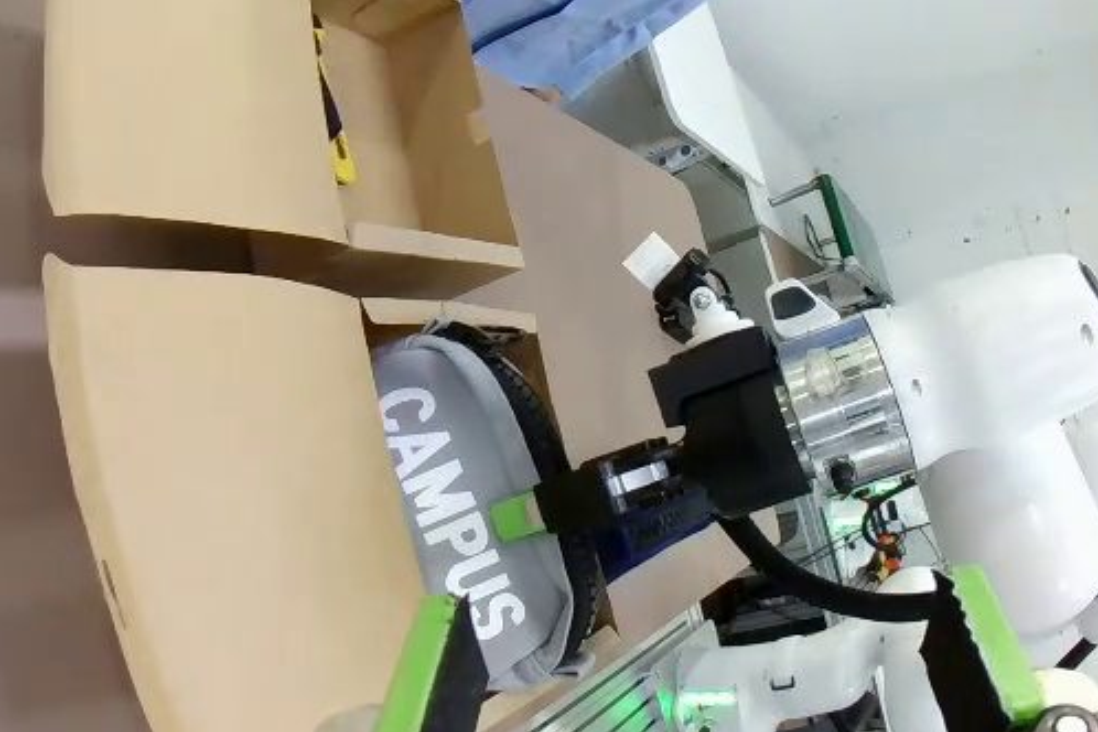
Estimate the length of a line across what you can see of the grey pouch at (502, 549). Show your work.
Real size ≈ 20.7 cm
Edges: (441, 335), (540, 680)
Size in pixels = √((540 - 441)² + (680 - 335)²) = 359 px
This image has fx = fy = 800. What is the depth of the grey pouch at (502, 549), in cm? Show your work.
Depth = focal length · real size / size in pixels = 800 · 20.7 / 359 = 46.1 cm
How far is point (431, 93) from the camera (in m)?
0.60
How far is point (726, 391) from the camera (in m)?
0.40
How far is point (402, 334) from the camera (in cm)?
45.4
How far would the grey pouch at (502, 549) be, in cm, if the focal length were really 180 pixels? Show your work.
Depth = focal length · real size / size in pixels = 180 · 20.7 / 359 = 10.4 cm
